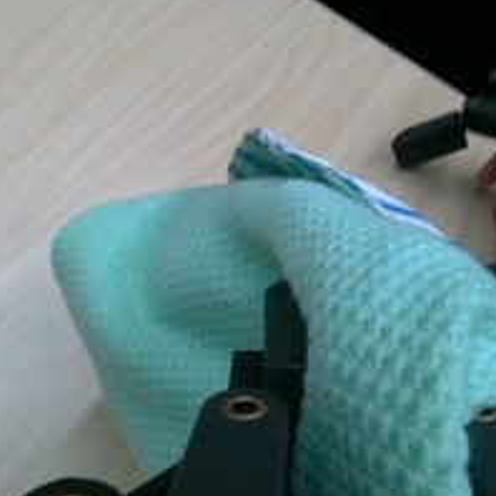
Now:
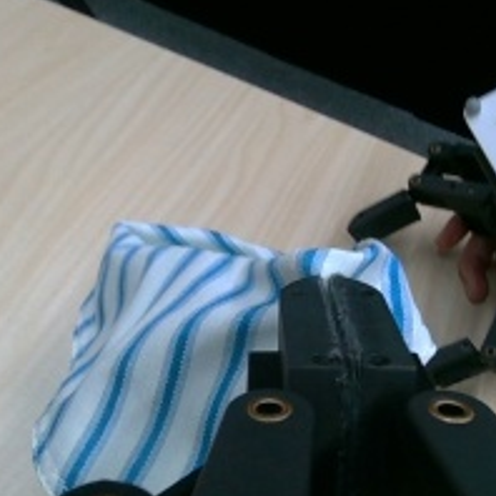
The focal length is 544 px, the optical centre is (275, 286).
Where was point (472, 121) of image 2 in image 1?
out of view
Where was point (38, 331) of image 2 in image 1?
[61, 183]
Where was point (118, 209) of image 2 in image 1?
[155, 82]
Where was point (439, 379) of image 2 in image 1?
hidden
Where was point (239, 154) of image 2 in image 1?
[285, 55]
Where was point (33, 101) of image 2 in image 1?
out of view
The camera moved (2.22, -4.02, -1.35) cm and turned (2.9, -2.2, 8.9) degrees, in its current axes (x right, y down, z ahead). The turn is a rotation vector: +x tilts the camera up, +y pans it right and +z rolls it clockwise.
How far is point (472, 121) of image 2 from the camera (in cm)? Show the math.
In image 1: out of view, so can't triangulate
Depth ≈ 23.0 cm
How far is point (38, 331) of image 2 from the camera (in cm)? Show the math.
In image 1: (61, 183)
Lens distortion: small
Corrected for the turn = (61, 183) rotated by (-2.9, 2.2, -8.9) degrees = (75, 244)
Parallax in y = 244 - 331 = -87 px
Pixels from centre = 244 - 286 = -42 px
Depth = (focal length · move down - pixels from centre · move ahead) / parallax = (544 · (-4.02) - (-42) · (-1.35)) / (-87) = (-2186.88 - 56.7) / (-87) = -2243.58 / (-87) = 25.8 cm
